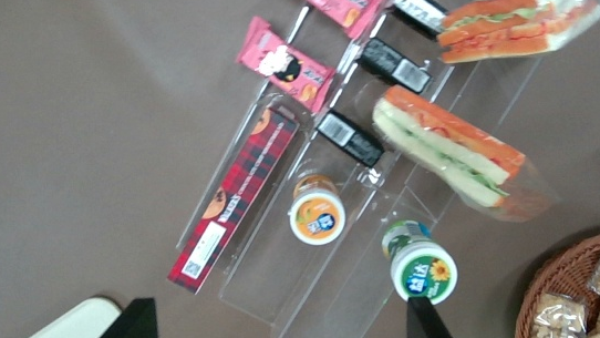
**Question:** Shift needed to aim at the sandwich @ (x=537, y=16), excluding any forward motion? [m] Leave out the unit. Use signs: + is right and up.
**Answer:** 0.173, 0.134

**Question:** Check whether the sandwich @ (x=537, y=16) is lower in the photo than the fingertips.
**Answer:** no

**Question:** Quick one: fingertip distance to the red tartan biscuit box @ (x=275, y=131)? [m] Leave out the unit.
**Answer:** 0.322

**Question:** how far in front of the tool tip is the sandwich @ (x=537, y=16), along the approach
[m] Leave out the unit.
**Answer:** 0.174

